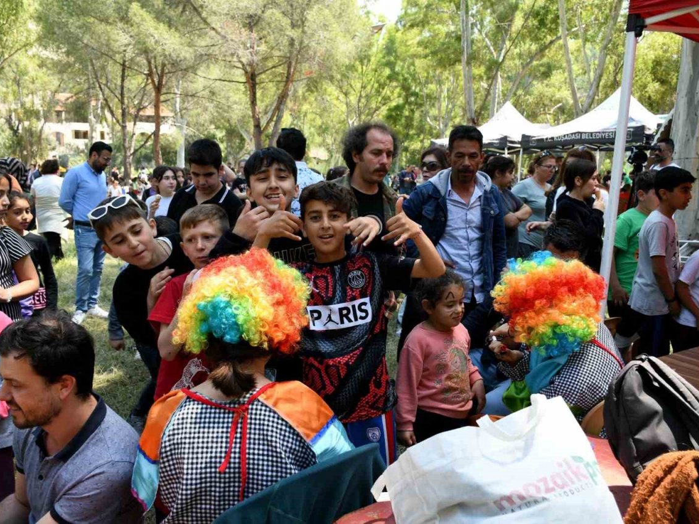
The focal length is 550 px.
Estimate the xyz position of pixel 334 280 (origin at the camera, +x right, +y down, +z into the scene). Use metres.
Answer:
(-0.06, 0.08, 2.29)

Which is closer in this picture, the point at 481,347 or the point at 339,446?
the point at 339,446

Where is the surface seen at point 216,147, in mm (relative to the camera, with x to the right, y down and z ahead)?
(-1022, -877, 4254)

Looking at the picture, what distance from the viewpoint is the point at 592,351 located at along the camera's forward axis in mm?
2305

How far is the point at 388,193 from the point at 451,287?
1018 mm

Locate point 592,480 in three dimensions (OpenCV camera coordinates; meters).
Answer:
(0.52, 0.47, 1.17)

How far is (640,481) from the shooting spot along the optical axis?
1202 mm

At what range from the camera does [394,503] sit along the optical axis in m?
1.31

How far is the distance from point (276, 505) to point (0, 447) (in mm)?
1765

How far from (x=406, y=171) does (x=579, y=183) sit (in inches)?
950

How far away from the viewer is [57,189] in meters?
8.10

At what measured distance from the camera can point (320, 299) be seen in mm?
2254

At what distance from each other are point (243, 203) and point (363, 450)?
3.04m

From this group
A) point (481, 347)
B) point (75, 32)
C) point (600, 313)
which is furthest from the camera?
point (75, 32)

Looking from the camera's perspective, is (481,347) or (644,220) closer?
(481,347)

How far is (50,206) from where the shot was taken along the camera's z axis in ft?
26.4

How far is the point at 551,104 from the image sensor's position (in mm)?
37676

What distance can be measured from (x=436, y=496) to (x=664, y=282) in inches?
147

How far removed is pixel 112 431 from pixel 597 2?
74.2ft

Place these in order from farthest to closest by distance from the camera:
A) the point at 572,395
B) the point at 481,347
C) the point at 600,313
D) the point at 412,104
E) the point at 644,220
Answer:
1. the point at 412,104
2. the point at 644,220
3. the point at 481,347
4. the point at 600,313
5. the point at 572,395

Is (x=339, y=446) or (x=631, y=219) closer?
(x=339, y=446)

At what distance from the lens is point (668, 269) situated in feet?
13.9

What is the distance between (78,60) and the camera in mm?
22003
